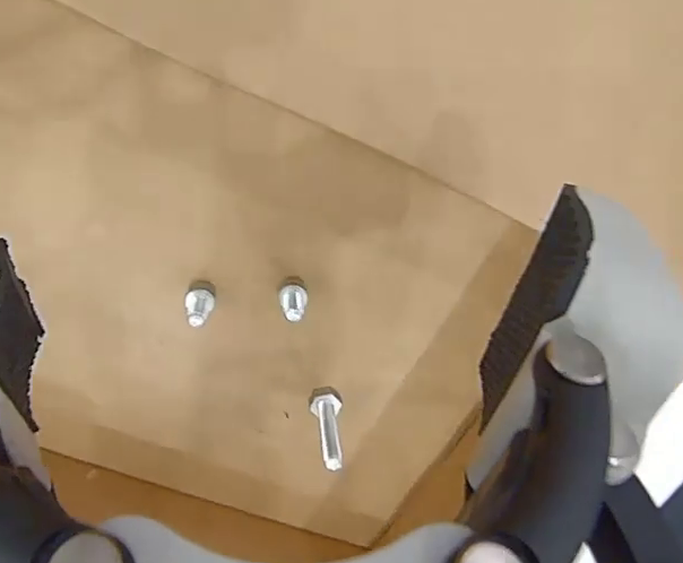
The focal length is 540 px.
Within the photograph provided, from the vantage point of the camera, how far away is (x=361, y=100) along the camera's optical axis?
0.460 ft

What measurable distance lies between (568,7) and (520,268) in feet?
0.386

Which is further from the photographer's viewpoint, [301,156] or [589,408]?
[301,156]

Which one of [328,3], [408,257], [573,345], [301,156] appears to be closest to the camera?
[573,345]

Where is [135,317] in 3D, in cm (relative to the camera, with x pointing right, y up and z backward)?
(-9.3, -1.6, -23.7)

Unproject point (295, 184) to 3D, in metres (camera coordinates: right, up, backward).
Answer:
(-0.021, 0.039, -0.216)

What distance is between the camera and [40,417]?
0.256 metres

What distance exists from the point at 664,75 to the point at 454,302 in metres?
0.123

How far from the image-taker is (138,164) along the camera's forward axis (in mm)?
204

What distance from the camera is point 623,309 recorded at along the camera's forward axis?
89 mm

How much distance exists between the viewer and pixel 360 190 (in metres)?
0.220

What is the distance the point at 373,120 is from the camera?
14.2cm

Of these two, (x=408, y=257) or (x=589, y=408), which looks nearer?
(x=589, y=408)

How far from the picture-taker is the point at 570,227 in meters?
0.101

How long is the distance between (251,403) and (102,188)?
12.2cm

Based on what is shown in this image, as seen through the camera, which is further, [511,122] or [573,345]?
[511,122]

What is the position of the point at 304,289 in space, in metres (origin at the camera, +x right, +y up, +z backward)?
(-0.018, -0.004, -0.236)

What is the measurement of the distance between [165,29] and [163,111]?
7.5cm

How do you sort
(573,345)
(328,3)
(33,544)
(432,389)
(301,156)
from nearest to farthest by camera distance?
(33,544)
(573,345)
(328,3)
(301,156)
(432,389)

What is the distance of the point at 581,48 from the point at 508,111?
0.033 metres

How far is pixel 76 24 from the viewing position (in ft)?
0.580

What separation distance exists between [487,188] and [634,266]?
0.066 m

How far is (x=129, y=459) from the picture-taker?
27.4 cm
